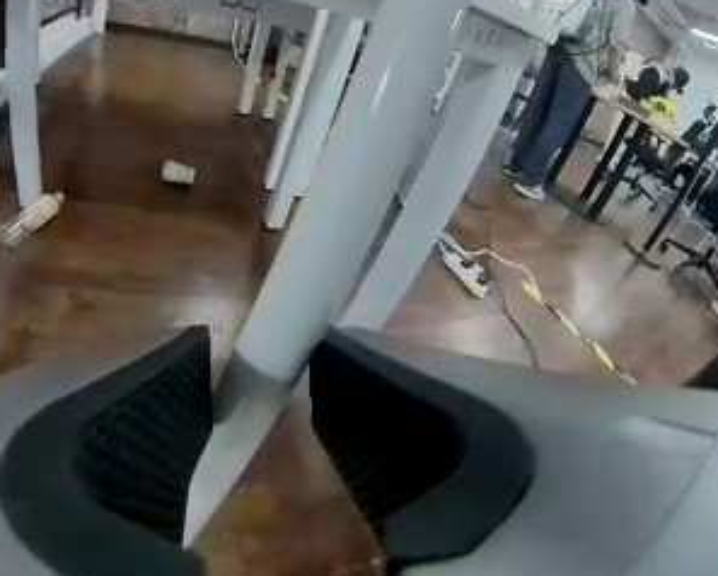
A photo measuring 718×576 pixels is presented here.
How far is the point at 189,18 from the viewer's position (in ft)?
7.281

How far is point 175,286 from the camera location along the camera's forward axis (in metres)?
0.829

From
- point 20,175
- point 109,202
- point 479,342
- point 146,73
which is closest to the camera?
point 20,175

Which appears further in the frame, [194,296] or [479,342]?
[479,342]

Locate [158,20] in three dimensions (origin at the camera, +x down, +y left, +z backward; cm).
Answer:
(-213.8, 159.3, -212.0)

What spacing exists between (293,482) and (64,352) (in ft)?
1.630

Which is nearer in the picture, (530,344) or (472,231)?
(530,344)

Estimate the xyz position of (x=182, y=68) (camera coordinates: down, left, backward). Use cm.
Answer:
(-137.7, 111.0, -186.2)

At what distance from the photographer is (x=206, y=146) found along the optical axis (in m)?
1.320

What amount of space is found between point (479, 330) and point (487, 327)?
0.128 ft

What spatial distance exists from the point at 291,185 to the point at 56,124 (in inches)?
39.24

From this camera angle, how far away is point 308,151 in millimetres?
969

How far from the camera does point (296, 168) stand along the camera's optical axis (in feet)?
3.263

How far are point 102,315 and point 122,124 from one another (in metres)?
0.962

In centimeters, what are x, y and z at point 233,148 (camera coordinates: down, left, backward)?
(-56.6, 51.5, -138.6)

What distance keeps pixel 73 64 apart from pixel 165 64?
63.0cm

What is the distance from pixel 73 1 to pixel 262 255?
272.9 cm

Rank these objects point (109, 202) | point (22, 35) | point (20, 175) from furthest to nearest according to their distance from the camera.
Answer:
point (109, 202) > point (20, 175) > point (22, 35)

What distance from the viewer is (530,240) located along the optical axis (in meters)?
1.841

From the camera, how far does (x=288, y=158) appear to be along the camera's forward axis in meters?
0.970

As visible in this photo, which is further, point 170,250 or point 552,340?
point 552,340

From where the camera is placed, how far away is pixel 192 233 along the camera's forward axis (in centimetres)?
96.8

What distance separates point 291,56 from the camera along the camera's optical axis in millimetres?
1605
